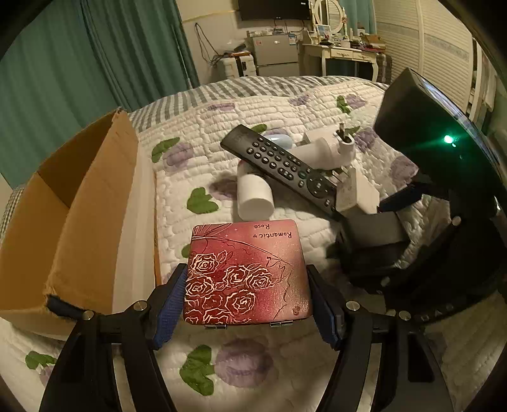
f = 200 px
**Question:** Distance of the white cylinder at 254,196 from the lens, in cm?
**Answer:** Approximately 17.4 cm.

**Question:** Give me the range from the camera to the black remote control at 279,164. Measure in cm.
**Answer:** About 19.0 cm.

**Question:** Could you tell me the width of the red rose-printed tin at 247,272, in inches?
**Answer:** Maybe 2.7 in.

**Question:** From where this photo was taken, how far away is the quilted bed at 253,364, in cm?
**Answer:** Close to 11.2 cm.

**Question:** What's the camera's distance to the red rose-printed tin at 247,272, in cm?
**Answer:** The camera is 10.6 cm from the red rose-printed tin at 247,272.

